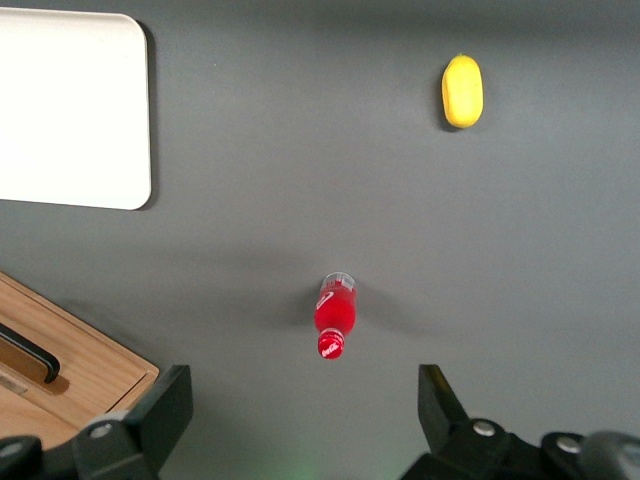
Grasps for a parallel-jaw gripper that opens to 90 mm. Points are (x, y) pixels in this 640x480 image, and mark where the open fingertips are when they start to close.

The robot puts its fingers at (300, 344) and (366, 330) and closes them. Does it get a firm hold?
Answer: Yes

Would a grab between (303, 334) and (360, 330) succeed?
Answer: Yes

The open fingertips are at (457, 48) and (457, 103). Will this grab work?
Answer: No

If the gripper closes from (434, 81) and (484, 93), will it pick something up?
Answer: Yes

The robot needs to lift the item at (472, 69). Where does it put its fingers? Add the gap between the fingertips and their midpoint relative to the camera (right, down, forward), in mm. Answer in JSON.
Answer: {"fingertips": [[433, 96], [484, 91]], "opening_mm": 66, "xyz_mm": [174, -191, 498]}

